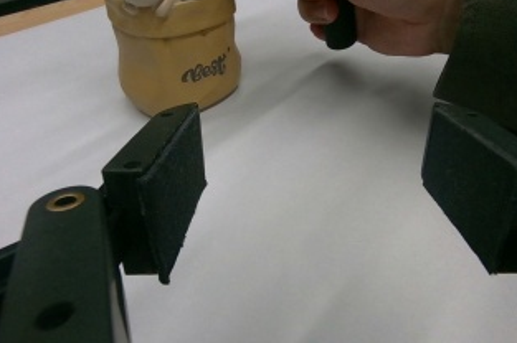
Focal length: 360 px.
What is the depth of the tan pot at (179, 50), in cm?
22.7
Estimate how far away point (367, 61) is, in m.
0.311
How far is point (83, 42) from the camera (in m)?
0.324
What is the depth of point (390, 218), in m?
0.192
